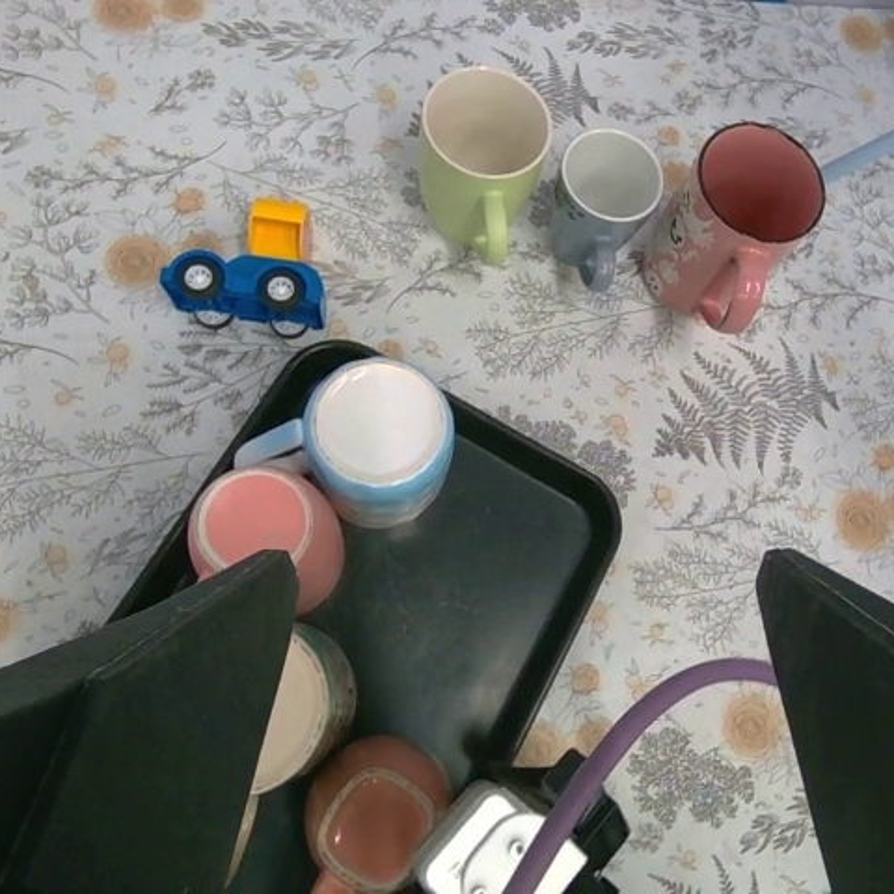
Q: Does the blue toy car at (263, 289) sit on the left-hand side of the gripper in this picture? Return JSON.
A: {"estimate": true}
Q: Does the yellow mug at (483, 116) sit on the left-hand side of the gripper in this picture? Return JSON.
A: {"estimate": true}
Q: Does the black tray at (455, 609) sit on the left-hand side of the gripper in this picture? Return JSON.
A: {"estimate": true}
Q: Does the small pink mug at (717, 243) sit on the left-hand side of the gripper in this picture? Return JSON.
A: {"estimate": false}
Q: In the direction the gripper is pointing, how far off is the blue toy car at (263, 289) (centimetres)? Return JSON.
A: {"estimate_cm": 30.3}
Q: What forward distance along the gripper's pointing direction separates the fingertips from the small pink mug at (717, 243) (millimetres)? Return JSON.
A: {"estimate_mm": 344}
